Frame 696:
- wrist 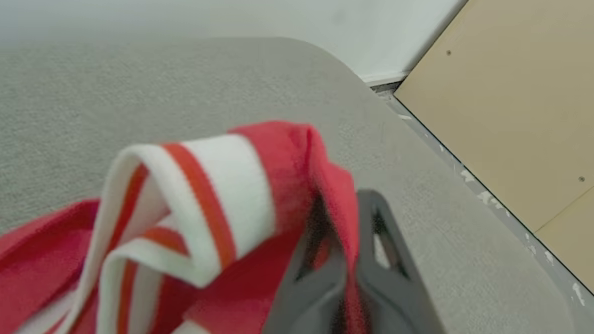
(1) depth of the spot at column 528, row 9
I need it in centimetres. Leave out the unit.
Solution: 107.8
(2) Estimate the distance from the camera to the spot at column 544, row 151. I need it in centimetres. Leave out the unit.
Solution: 117.4
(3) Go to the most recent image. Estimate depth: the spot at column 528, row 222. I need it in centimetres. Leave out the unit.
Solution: 126.2
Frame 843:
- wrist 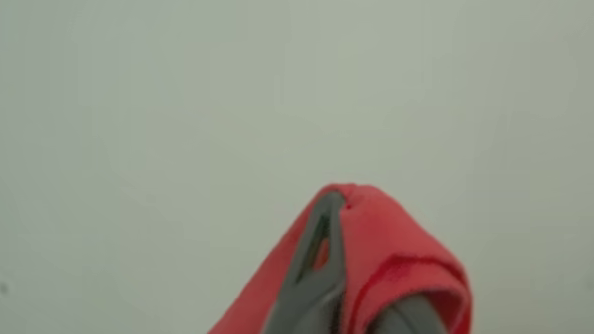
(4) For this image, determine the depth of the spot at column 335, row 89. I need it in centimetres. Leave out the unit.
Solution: 42.0
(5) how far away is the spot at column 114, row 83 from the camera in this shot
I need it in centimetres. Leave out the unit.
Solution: 33.2
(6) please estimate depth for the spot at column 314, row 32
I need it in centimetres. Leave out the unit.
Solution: 38.6
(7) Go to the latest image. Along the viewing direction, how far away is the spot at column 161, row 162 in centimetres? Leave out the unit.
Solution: 37.0
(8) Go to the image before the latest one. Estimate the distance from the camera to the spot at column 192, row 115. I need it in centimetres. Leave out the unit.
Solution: 39.9
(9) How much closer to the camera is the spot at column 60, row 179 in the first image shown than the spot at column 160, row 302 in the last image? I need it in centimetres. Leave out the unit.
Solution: 9.5
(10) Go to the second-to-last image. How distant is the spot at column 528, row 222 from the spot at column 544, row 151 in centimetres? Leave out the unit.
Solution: 20.5
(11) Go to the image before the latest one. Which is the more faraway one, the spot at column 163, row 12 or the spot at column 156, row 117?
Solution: spot at column 163, row 12
